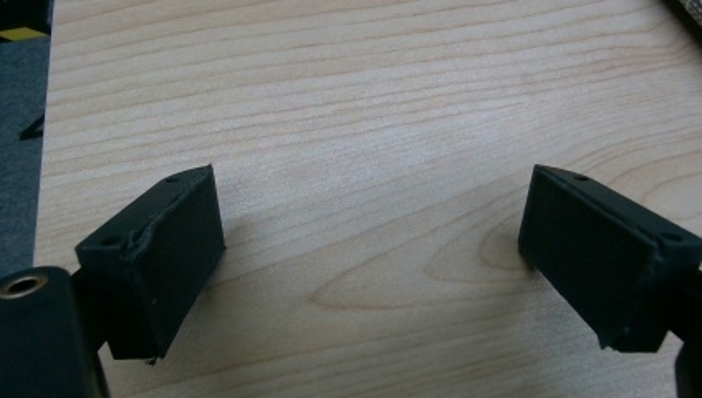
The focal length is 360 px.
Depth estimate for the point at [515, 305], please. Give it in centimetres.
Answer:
Approximately 9.6cm
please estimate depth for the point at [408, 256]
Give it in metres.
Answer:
Approximately 0.101m
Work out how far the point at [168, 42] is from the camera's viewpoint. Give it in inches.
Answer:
Approximately 5.1in
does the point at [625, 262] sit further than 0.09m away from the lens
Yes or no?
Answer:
No
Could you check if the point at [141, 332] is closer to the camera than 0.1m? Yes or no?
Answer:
Yes
